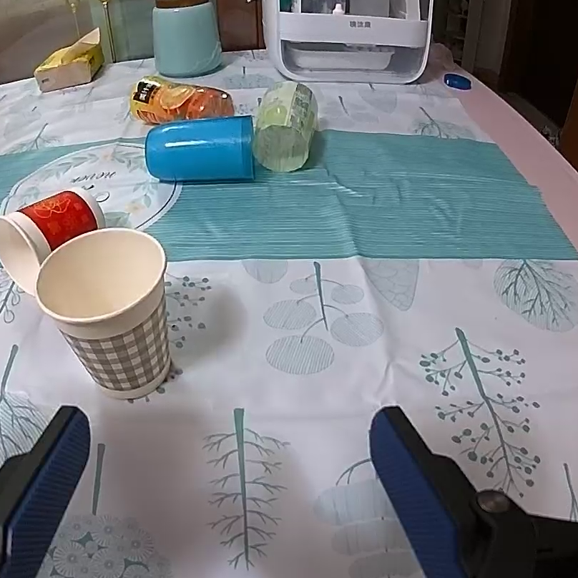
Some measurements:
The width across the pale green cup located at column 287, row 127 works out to 6.0 centimetres.
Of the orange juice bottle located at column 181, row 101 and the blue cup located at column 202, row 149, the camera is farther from the orange juice bottle.
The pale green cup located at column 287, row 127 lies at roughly 39.6 centimetres from the camera.
